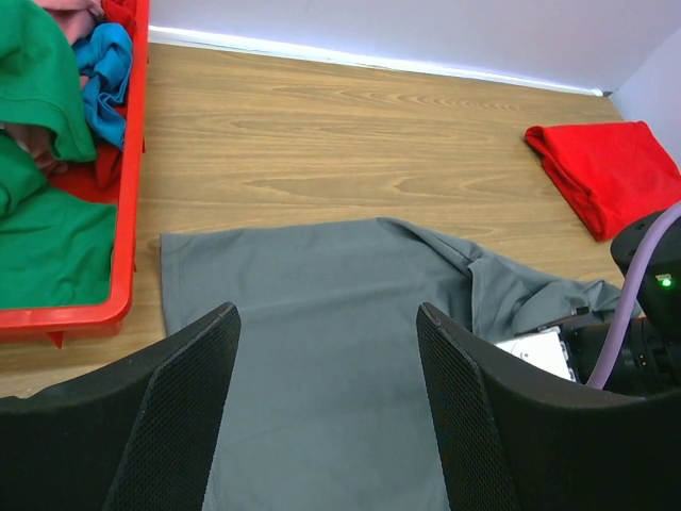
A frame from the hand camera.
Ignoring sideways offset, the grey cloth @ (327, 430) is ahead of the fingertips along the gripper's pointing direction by 3.9 cm.
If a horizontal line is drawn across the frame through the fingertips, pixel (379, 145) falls above it.
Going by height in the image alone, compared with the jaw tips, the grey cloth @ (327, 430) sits lower.
